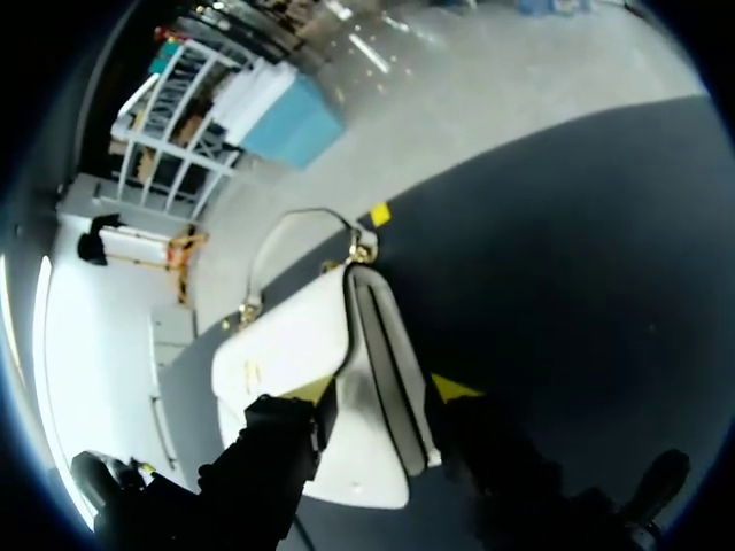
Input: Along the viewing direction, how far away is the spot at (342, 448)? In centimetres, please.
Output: 10.4
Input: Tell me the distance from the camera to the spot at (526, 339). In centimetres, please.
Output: 11.7
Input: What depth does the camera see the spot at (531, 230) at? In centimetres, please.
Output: 12.3
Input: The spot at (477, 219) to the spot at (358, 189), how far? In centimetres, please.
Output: 119.1
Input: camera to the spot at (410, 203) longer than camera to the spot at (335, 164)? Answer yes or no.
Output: no
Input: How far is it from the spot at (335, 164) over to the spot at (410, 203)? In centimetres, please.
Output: 140.6
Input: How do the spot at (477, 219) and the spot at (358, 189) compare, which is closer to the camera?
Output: spot at (477, 219)
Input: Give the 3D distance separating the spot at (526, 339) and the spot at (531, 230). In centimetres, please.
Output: 6.4
